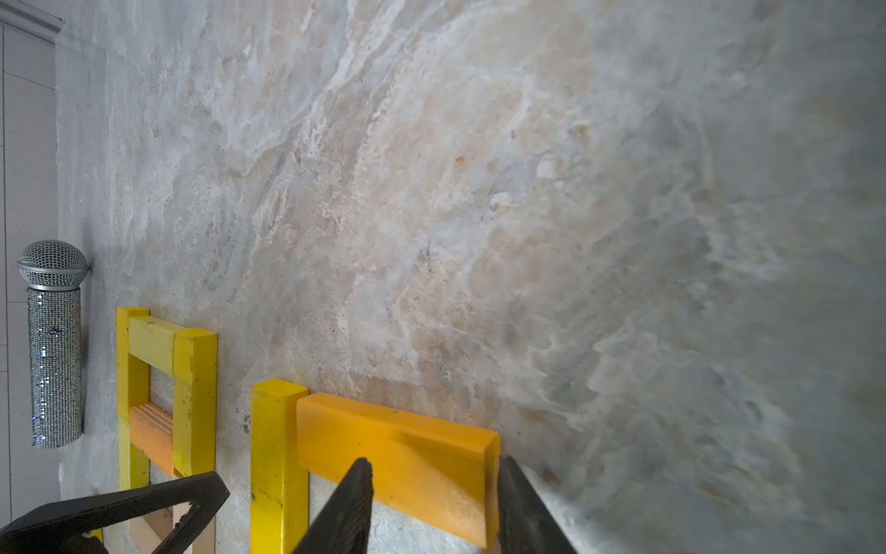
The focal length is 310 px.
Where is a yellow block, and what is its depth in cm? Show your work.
Pixel: (195, 366)
Edges: (173, 402), (215, 403)
Size in pixels = √((215 − 173)² + (403 − 402)²) = 42 px
Real size ≈ 3.0 cm
Depth = focal length × real size / size in pixels = 310 × 3.0 / 42 = 22.1 cm
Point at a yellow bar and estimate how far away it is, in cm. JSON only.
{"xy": [278, 478], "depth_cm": 15.1}
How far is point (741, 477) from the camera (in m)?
0.078
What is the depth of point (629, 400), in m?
0.090
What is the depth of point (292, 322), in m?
0.172
